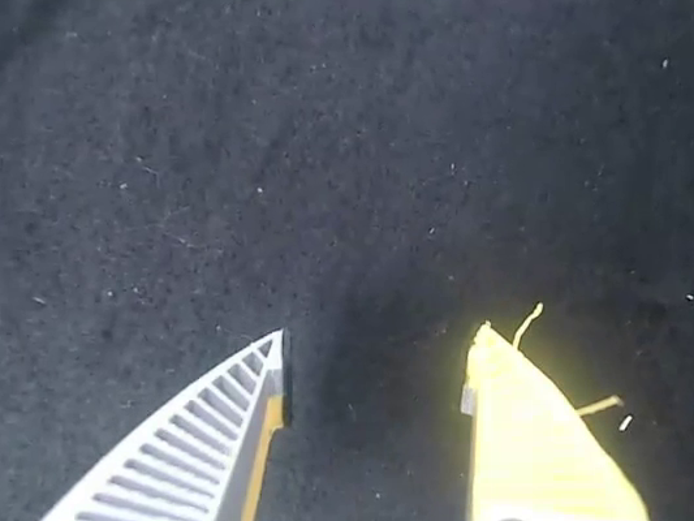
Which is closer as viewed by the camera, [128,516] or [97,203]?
[128,516]

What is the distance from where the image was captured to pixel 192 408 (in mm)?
102

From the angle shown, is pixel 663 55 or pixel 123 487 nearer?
pixel 123 487

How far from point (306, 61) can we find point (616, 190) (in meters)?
0.081

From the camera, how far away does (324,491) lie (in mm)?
147

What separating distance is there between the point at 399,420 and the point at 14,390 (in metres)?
0.094

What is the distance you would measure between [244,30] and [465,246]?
7.4cm

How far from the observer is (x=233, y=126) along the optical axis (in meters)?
0.142

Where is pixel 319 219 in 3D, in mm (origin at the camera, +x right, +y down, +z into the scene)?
(-7, -10, 143)

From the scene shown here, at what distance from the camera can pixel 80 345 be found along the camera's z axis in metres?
0.144

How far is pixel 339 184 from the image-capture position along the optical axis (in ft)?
0.470

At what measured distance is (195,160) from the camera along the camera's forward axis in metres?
0.143

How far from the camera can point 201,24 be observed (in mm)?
141

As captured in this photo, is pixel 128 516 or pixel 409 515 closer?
pixel 128 516

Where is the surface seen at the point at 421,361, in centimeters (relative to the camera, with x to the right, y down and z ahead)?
(1.8, 2.5, 14.5)

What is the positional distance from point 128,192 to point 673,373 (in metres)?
0.141

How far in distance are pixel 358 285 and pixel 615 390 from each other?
6.9cm

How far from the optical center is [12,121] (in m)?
0.142

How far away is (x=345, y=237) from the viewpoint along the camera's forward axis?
0.144 metres

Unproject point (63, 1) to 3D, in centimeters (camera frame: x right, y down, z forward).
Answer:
(-6.7, -6.1, 14.1)
